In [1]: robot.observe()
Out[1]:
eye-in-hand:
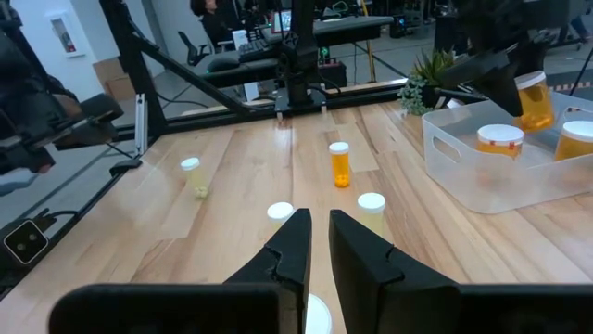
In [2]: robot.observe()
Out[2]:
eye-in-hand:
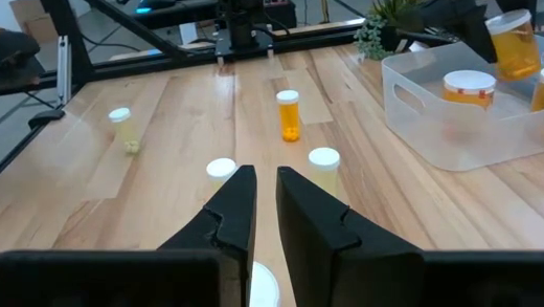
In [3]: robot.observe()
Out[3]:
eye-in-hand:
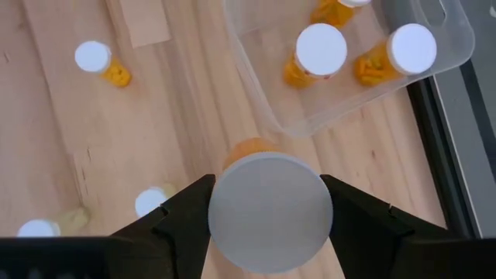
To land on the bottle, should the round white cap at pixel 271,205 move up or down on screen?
Up.
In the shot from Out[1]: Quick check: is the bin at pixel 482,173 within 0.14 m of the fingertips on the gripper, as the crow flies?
No.
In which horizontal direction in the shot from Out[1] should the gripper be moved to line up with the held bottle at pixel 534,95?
Right.
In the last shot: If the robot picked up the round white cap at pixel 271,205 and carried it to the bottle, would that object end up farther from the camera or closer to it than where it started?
Farther.
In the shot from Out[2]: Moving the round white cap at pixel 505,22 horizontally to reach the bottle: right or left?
Left.
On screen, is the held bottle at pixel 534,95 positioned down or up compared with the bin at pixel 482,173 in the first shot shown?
Up.
